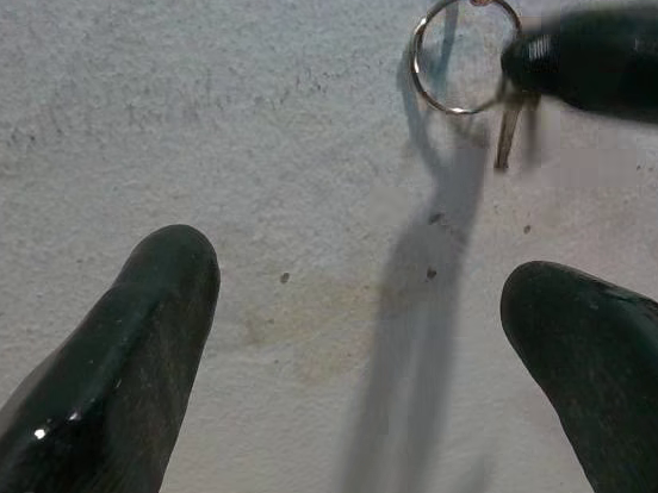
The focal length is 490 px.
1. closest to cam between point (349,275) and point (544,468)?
Checking point (349,275) against point (544,468), the one with less depth is point (349,275).
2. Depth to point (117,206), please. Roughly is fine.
Seen from the camera, point (117,206) lies at a depth of 15 cm.
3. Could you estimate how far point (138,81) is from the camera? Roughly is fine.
The camera depth at point (138,81) is 14 cm.
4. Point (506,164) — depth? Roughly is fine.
In this image, the depth of point (506,164) is roughly 20 cm.
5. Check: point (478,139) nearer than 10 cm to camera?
no
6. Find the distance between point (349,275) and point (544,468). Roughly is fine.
In the real scene, point (349,275) and point (544,468) are separated by 20 cm, point to point.
